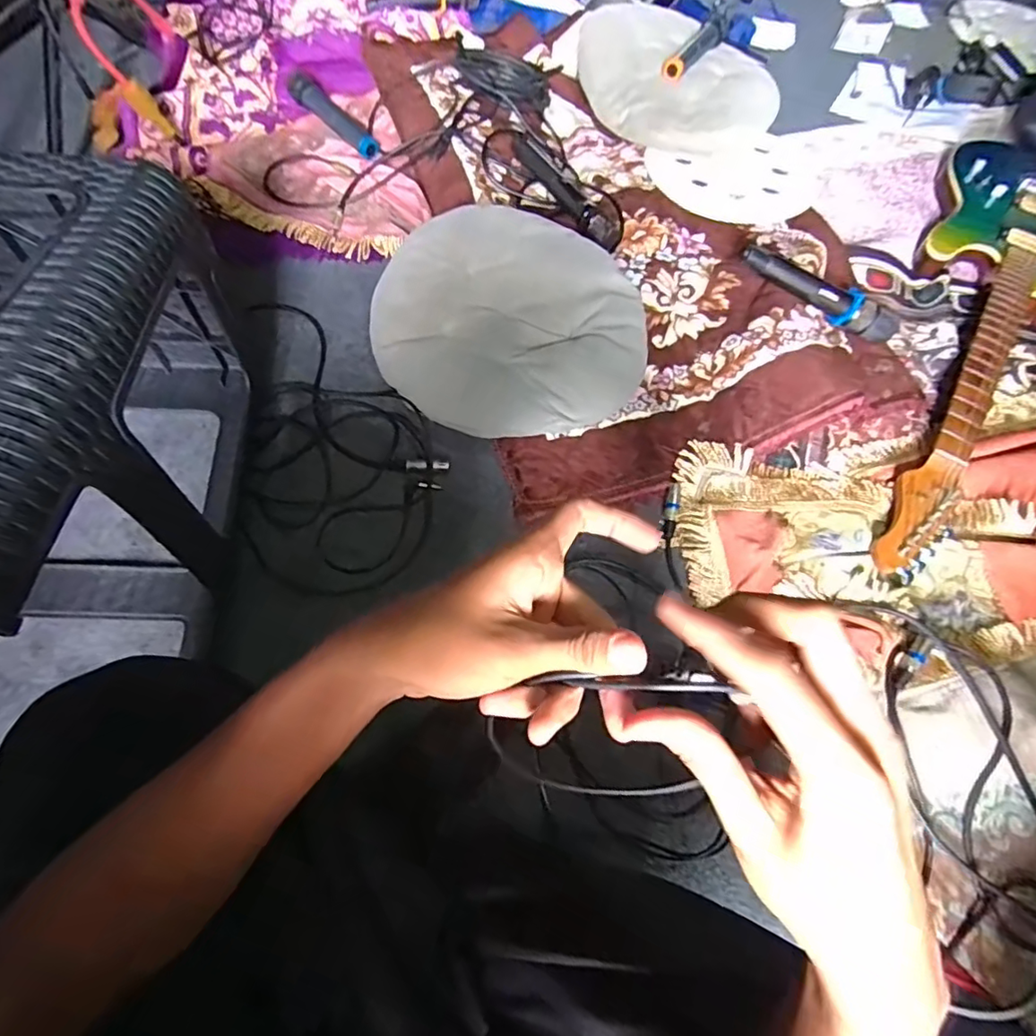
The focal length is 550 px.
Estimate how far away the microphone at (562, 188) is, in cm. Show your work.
Edge pixels: (515, 154), (623, 235)
Physical size across the line of sight ≈ 21.8 cm
Apparent size = √((623 − 515)² + (235 − 154)²) = 135 px
Depth = focal length × physical size / apparent size = 550 × 21.8 / 135 = 88.8 cm
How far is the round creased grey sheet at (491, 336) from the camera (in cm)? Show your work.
Edge pixels: (369, 324), (646, 324)
Physical size across the line of sight ≈ 38.1 cm
Apparent size = 646 − 369 = 277 px
Depth = focal length × physical size / apparent size = 550 × 38.1 / 277 = 75.6 cm
